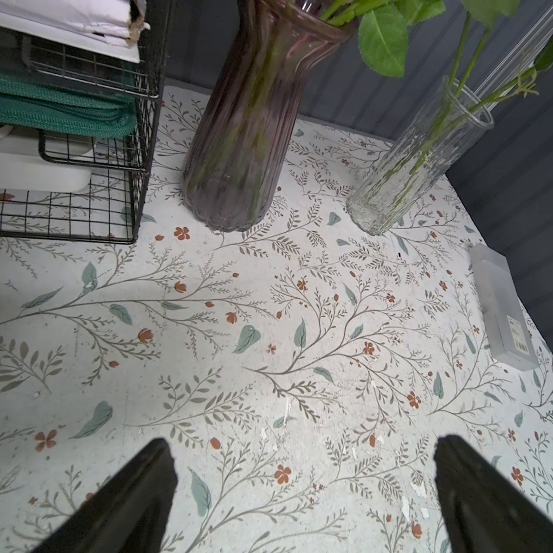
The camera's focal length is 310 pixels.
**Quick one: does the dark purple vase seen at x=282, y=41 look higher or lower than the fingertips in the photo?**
higher

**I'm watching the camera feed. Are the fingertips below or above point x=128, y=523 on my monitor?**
above

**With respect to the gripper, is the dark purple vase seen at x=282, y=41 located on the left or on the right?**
left

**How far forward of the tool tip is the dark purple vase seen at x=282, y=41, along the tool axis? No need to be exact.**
8 inches

